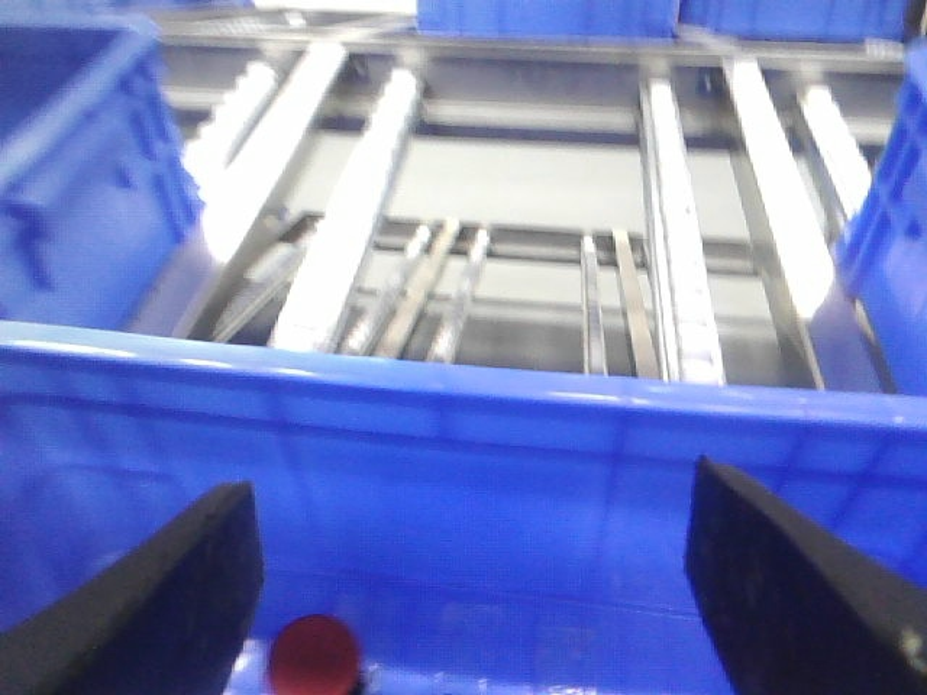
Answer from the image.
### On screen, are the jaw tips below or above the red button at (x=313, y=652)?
The jaw tips appear above the red button at (x=313, y=652) in the image.

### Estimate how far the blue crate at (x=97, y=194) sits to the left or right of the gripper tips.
Roughly 244 mm left.

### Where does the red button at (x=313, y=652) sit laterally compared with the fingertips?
About 62 mm left.

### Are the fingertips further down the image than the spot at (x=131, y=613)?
No.

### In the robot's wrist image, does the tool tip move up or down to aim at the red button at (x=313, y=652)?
It has to go down to point at the red button at (x=313, y=652).

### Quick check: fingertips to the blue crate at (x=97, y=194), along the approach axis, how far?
Approximately 375 mm.

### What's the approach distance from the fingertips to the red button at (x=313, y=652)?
Something like 125 mm.

